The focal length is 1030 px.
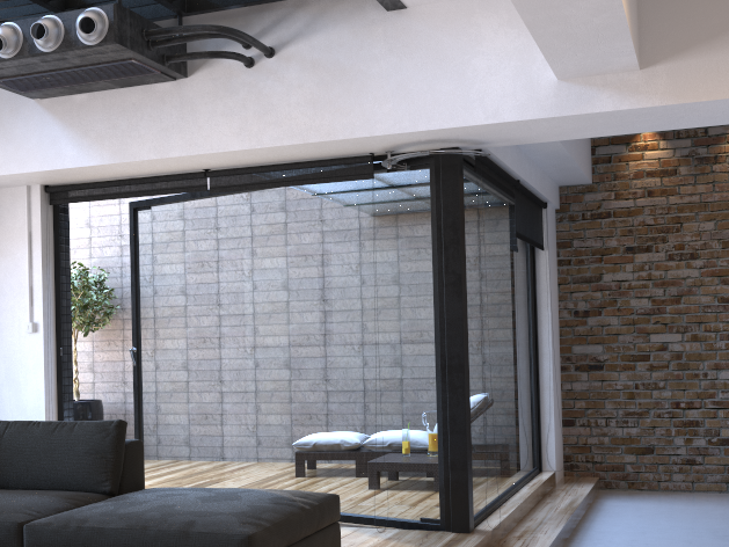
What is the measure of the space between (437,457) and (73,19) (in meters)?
2.93

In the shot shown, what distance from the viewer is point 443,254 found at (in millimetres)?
5549

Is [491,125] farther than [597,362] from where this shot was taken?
No

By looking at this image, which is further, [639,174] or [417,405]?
[639,174]

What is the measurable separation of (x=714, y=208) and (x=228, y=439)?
13.7 ft

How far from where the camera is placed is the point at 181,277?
22.1ft

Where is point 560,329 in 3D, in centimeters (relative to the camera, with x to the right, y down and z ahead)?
(157, 46, 840)

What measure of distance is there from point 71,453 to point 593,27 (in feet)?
9.71

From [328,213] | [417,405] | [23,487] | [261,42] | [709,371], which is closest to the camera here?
[23,487]

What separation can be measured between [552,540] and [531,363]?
7.51 ft

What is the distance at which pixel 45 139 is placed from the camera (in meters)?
5.78

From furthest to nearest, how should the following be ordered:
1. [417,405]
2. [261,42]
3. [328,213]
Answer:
[328,213] → [417,405] → [261,42]

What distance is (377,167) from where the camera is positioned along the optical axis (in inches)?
230

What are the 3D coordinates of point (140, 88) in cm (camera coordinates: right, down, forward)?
(-122, -101, 560)

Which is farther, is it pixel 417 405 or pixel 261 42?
pixel 417 405

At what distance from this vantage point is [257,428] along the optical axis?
20.7 feet

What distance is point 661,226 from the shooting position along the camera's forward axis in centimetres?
821

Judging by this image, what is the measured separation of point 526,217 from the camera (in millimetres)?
7271

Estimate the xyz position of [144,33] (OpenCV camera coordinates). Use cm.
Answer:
(-109, -118, 506)

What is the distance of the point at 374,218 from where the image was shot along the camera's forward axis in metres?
5.62

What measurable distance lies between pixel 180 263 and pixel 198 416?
1.02 m

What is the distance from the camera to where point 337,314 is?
5993mm

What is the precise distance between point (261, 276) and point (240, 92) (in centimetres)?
134
